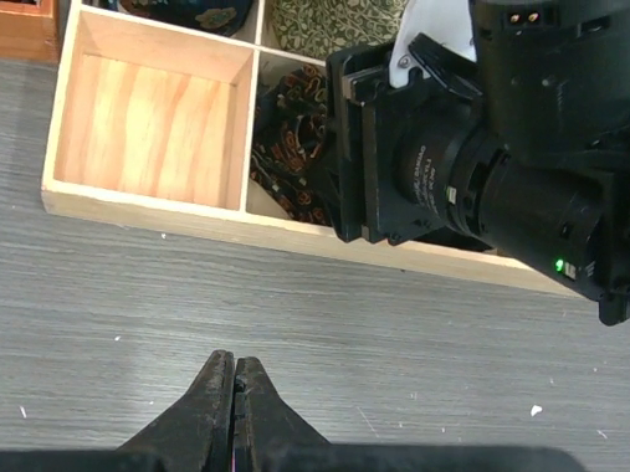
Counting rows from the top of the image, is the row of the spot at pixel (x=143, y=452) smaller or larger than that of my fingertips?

Larger.

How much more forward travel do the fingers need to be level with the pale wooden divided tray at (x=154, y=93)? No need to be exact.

About 25 cm.

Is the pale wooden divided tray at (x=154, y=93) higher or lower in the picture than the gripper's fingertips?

Higher.

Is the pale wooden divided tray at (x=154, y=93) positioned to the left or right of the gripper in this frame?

Left.

